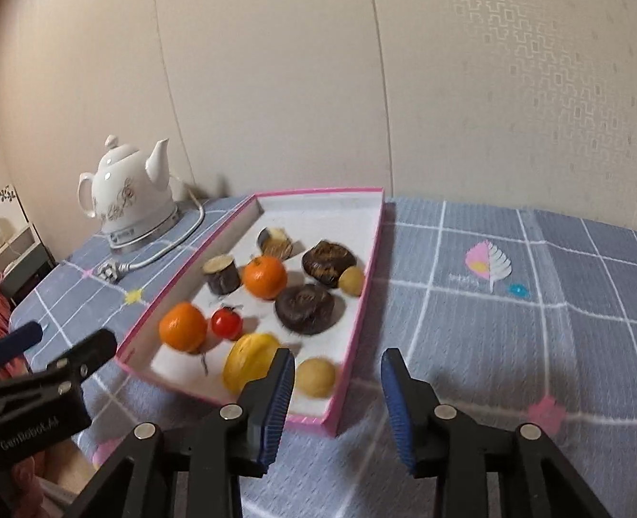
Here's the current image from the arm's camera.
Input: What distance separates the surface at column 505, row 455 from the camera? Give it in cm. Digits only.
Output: 5.3
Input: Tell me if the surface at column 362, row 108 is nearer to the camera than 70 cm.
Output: yes
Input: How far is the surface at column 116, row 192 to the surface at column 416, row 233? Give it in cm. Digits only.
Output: 44.7
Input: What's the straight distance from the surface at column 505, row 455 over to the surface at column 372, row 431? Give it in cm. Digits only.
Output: 11.2
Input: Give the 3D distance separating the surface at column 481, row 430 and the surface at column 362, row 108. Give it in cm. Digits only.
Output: 39.1
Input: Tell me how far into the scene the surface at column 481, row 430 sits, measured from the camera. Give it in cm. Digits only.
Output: 6.2
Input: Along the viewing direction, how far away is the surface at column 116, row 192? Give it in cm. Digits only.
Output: 38.3
